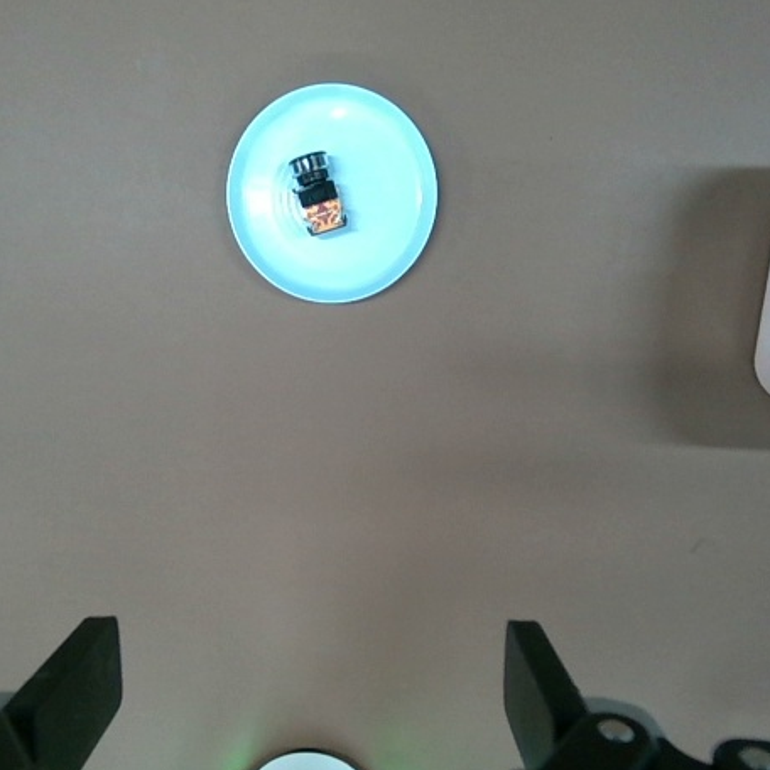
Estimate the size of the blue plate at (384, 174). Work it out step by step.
Physical size ≈ 18.6 cm
Edge pixels: (331, 85), (331, 303)
Apparent size = 303 − 85 = 218 px
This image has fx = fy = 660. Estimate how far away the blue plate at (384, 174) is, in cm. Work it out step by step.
Depth = focal length × physical size / apparent size = 660 × 18.6 / 218 = 56.3 cm
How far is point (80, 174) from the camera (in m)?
0.593
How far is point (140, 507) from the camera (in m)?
0.661
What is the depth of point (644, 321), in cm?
61.1
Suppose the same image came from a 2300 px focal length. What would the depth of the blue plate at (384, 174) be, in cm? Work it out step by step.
Depth = focal length × physical size / apparent size = 2300 × 18.6 / 218 = 196.2 cm
